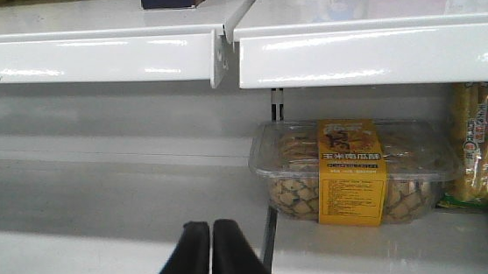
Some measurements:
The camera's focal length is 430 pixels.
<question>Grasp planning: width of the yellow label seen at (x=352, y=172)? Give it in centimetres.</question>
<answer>7.4</answer>
